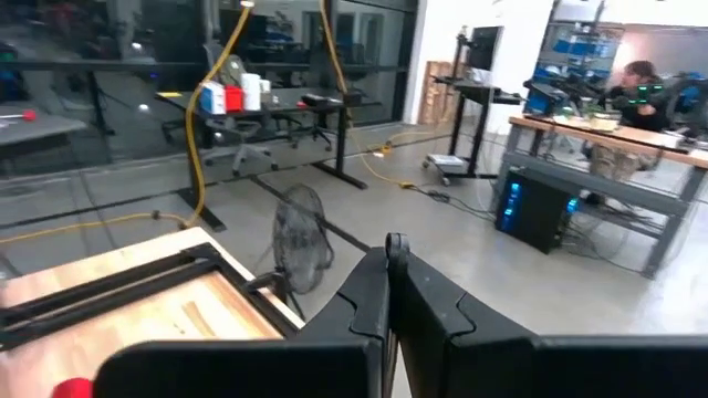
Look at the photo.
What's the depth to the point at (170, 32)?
3375 mm.

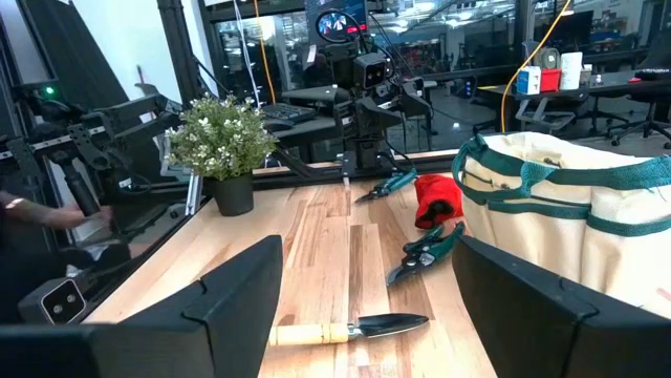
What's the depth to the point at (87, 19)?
2788 mm.

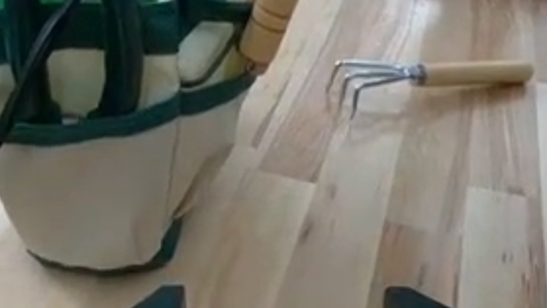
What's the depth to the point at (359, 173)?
402 mm.

